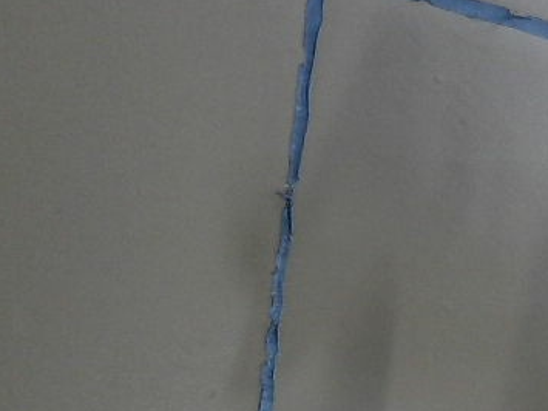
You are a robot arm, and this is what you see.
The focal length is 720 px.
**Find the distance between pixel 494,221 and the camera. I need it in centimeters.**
40.6 cm

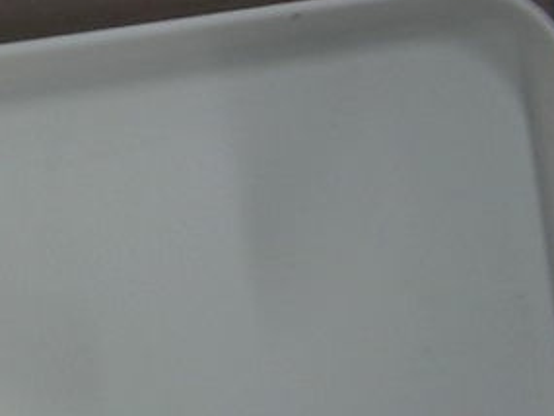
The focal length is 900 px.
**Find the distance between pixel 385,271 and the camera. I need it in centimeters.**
24.3 cm

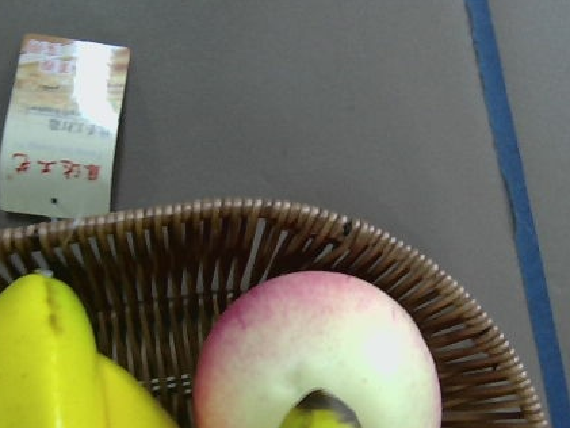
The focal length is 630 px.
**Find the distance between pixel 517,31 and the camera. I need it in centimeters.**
27.6 cm

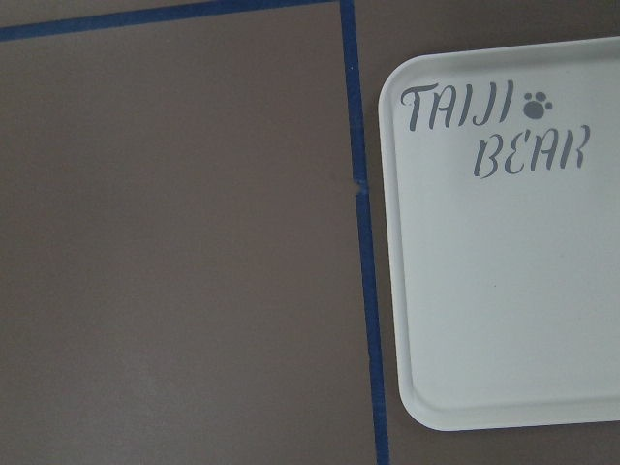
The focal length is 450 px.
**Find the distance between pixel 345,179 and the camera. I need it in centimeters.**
32.6 cm

